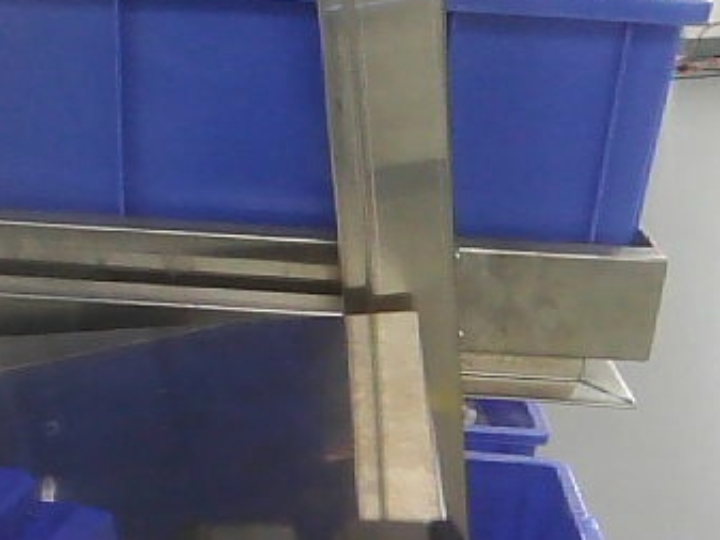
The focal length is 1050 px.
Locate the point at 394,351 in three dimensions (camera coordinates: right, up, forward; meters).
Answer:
(0.017, -0.041, 0.531)

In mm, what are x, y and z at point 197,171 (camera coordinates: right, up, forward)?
(-99, 60, 642)

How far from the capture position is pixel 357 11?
55.9cm

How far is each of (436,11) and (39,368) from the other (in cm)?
27.9

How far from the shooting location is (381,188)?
590 millimetres

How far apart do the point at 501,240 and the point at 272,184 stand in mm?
143

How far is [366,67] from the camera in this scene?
0.57 metres

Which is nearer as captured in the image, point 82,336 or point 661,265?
point 82,336

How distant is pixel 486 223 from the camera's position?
647 mm

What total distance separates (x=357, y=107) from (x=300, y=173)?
3.01 inches

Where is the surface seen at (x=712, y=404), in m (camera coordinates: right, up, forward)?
(0.692, -0.266, 2.094)

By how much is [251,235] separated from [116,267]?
8.2cm

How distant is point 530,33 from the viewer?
1.977 ft

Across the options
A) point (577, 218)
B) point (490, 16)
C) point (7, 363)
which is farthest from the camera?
point (577, 218)

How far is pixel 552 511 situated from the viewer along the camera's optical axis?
1215 mm

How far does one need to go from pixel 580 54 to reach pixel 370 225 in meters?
0.15

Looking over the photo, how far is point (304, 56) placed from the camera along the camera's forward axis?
2.005ft

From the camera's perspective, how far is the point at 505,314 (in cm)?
64.3

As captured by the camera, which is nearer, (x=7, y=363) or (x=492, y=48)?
(x=7, y=363)

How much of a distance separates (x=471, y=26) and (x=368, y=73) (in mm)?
70

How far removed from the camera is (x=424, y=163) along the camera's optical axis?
1.920ft

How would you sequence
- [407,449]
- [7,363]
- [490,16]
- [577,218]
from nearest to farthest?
[407,449] < [7,363] < [490,16] < [577,218]
